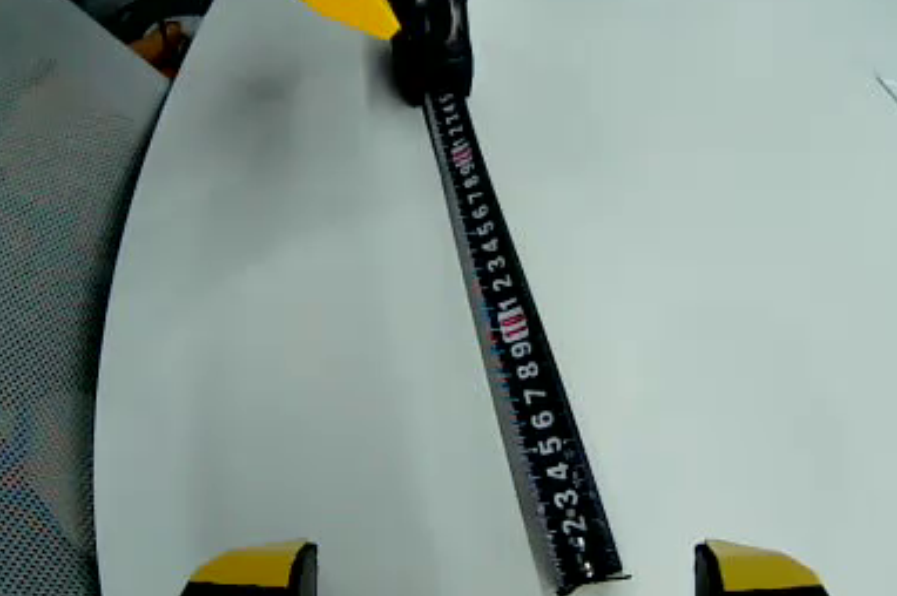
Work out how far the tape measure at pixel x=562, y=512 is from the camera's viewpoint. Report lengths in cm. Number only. 15
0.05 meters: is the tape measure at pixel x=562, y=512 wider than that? no
